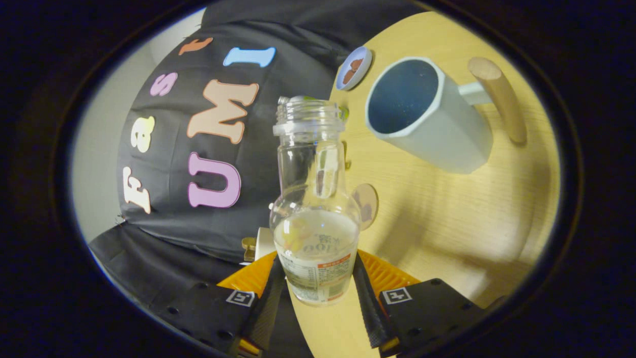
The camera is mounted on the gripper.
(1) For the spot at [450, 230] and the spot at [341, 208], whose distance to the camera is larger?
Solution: spot at [450, 230]
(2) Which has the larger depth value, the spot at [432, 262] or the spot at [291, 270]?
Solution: spot at [432, 262]
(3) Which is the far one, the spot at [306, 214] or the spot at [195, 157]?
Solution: spot at [195, 157]
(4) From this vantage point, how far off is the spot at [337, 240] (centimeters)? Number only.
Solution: 9.1
